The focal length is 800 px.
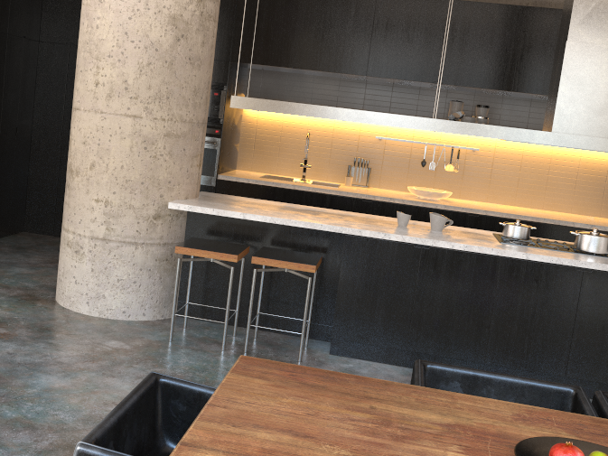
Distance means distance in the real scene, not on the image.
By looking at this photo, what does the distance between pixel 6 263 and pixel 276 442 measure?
18.7 ft

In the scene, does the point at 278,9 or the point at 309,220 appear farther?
the point at 278,9

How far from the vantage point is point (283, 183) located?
339 inches

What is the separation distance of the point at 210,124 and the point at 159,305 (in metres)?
2.96

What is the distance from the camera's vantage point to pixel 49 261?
7701 millimetres

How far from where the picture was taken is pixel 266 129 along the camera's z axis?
9550 mm

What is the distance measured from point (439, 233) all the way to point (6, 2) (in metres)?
4.97

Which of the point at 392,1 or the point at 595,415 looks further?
the point at 392,1

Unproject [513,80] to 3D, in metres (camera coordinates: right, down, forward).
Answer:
(2.09, -1.48, 8.17)

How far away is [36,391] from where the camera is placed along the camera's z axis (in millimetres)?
4446

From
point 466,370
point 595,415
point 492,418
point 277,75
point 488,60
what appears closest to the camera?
point 492,418

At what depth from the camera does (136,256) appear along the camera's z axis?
6.02 m

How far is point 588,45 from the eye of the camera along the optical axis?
5.71 meters

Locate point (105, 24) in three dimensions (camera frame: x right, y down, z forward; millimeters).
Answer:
(-1466, -1502, 5791)

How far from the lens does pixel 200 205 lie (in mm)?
5967

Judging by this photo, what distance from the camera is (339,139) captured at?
946 cm

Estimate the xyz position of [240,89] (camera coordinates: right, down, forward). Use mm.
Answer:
(-735, -1607, 9247)

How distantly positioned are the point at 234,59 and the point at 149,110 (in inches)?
111

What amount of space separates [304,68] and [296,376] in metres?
5.84

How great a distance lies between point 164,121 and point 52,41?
352 cm

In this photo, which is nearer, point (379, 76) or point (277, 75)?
point (379, 76)

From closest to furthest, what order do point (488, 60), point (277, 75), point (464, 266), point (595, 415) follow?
point (595, 415) → point (464, 266) → point (488, 60) → point (277, 75)

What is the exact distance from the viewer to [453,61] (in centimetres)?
821
